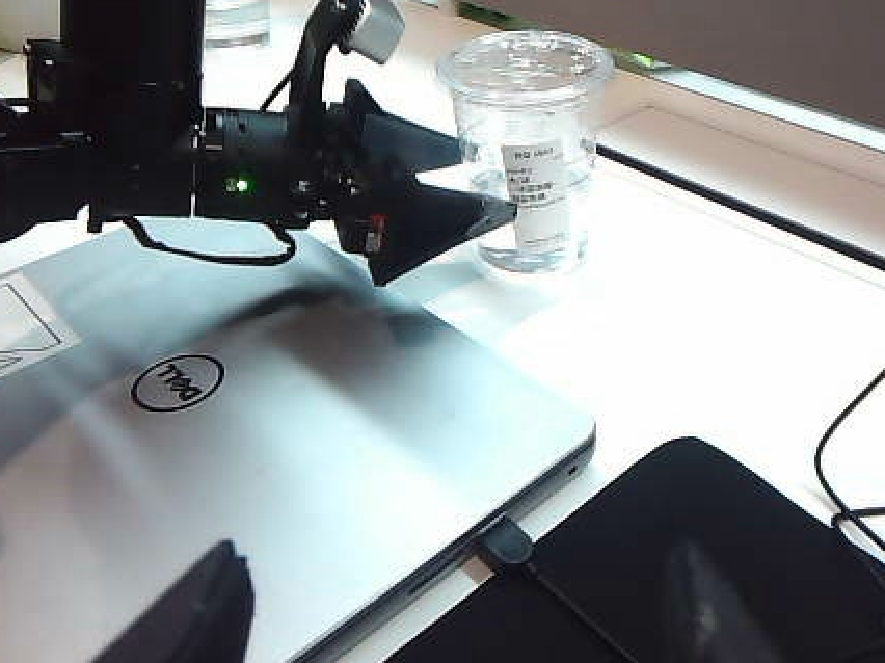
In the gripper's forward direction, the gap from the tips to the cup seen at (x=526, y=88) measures 379mm.
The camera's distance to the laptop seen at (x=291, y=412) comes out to 413mm.
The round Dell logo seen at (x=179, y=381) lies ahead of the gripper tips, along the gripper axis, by 264mm.
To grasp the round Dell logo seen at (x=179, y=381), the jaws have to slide left.
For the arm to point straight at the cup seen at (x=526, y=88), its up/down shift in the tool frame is 116mm down.
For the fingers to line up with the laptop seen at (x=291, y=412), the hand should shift 109mm to the left.
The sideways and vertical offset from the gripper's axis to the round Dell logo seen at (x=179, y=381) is 166mm to the left and 212mm down.
